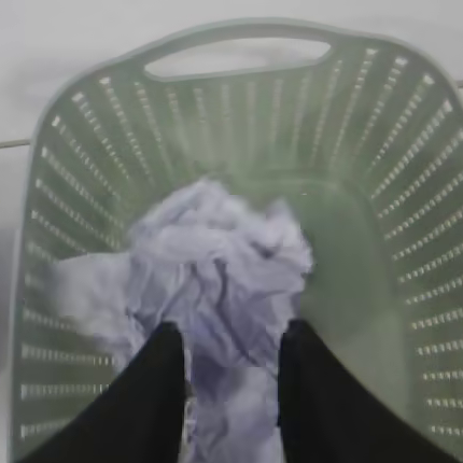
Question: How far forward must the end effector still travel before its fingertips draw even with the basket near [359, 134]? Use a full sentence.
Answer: Along the gripper's pointing direction, the basket lies ahead of the fingertips by 12.4 cm.

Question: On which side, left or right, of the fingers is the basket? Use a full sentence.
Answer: With the gripper as reference, the basket sits to the right.

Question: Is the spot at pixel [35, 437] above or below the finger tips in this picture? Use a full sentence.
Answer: In the picture, the spot at pixel [35, 437] is below the finger tips.

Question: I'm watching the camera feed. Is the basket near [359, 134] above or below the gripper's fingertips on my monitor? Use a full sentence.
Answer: In the camera image, the basket near [359, 134] is above the gripper's fingertips.

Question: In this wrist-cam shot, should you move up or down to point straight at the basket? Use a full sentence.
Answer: To aim directly at the basket, the end effector must shift, in its own camera frame, up.

